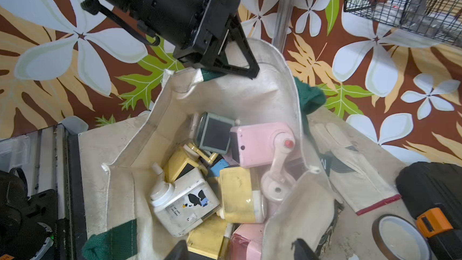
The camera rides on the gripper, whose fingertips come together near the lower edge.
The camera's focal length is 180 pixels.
<question>Would moving the gripper 9 in in its pointing direction leave it still before the pink sharpener at pixel (x=246, y=248)? Answer in JSON.</question>
<answer>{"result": false}</answer>
